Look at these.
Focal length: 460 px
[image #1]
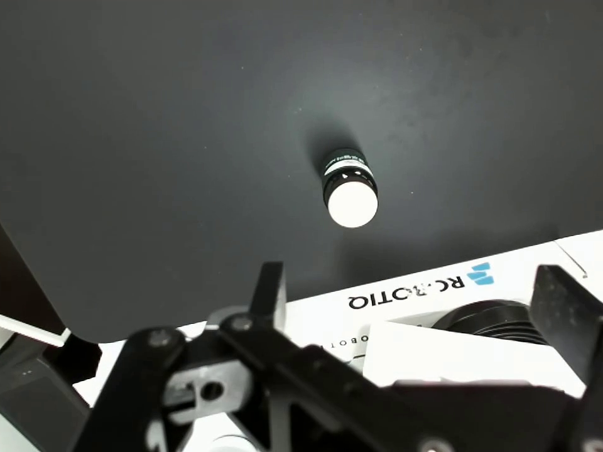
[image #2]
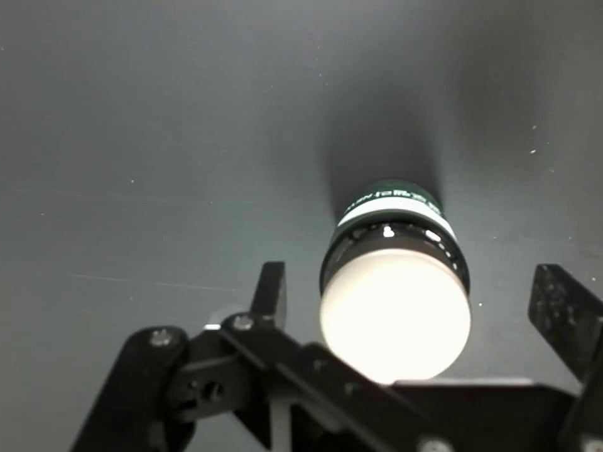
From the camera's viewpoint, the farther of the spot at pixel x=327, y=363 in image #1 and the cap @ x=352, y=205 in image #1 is the cap @ x=352, y=205 in image #1.
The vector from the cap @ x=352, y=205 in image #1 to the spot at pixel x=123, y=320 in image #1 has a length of 42.2 centimetres.
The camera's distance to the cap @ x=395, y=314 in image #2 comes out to 17.5 centimetres.
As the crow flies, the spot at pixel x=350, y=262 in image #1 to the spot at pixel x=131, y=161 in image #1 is 32.5 centimetres.
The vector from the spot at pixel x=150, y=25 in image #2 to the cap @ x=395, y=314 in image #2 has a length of 21.0 centimetres.
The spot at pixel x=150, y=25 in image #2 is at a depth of 26.4 centimetres.
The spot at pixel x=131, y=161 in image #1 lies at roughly 60.1 centimetres from the camera.
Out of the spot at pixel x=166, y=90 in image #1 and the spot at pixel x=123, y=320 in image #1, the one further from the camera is the spot at pixel x=123, y=320 in image #1.
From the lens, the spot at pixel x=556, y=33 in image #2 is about 22.9 centimetres away.
